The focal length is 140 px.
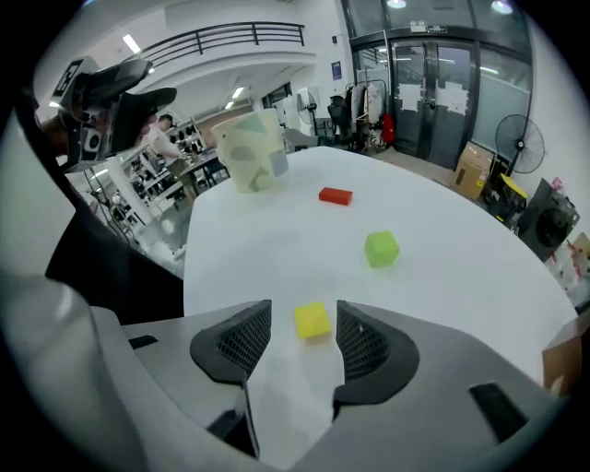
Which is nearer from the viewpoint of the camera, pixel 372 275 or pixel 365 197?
pixel 372 275

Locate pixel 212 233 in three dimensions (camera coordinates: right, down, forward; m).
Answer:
(-0.196, -0.003, 0.271)

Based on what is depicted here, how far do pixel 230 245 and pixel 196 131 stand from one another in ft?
13.454

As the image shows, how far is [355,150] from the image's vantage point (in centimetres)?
260.1

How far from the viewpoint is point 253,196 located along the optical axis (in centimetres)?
34.6

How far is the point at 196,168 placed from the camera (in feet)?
4.050

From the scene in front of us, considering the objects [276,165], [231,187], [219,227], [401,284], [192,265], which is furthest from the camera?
[231,187]

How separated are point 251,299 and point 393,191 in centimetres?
33.6

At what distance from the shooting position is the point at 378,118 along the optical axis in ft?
7.027

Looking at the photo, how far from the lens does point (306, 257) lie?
0.192 metres

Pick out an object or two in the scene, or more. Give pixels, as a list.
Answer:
- yellow block (313, 321)

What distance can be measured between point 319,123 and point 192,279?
461.2 cm

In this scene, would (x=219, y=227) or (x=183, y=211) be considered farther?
(x=183, y=211)

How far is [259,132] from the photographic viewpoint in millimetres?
266

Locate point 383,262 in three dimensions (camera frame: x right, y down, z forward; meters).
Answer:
(0.098, 0.033, 0.156)

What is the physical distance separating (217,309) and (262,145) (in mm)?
339

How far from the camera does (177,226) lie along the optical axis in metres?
1.892

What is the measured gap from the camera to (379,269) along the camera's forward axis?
16.0cm
